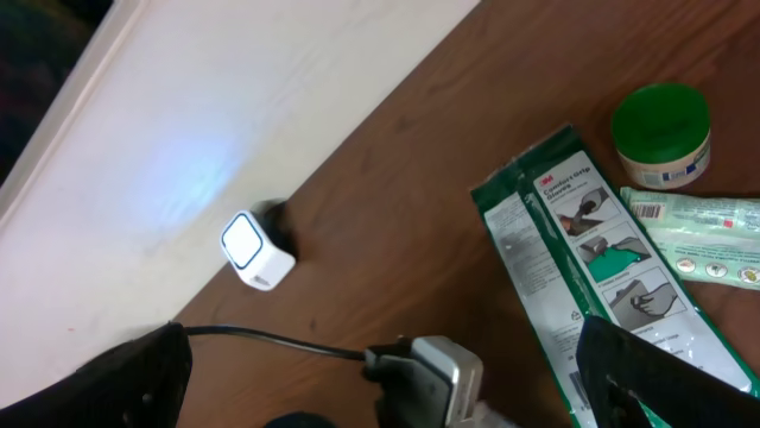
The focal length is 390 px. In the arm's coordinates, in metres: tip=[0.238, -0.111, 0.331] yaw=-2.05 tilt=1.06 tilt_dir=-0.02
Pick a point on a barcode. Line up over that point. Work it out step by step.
Barcode: at (645, 209)
Spot straight below the gripper: (623, 393)
Offset right in the image ~ 0.059 m
Offset up in the image ~ 0.151 m
Image right, in the arm's axes = (cos(yaw), sin(yaw)) = (cos(-2.05), sin(-2.05)) = (-0.461, -0.887)
Image up, in the arm's axes = (-sin(yaw), cos(yaw)) = (0.887, -0.461)
Move = offset right * image right + offset up * image up = 0.059 * (-0.461, -0.887) + 0.151 * (0.887, -0.461) = (0.107, -0.122) m
Target = tip + move = (0.238, -0.111) + (0.107, -0.122) = (0.345, -0.233) m
Distance to move = sqrt(0.107**2 + (-0.122)**2) = 0.162 m
Already lined up (within 0.02 m)? 0.162 >= 0.02, so no
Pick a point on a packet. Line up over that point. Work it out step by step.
Packet: at (587, 268)
Spot straight below the gripper: (623, 393)
Offset right in the image ~ -0.001 m
Offset up in the image ~ 0.109 m
Image right, in the arm's axes = (cos(yaw), sin(yaw)) = (cos(-2.05), sin(-2.05)) = (-0.461, -0.887)
Image up, in the arm's axes = (-sin(yaw), cos(yaw)) = (0.887, -0.461)
Move = offset right * image right + offset up * image up = -0.001 * (-0.461, -0.887) + 0.109 * (0.887, -0.461) = (0.097, -0.049) m
Target = tip + move = (0.238, -0.111) + (0.097, -0.049) = (0.335, -0.160) m
Distance to move = sqrt(0.097**2 + (-0.049)**2) = 0.109 m
Already lined up (within 0.02 m)? 0.109 >= 0.02, so no
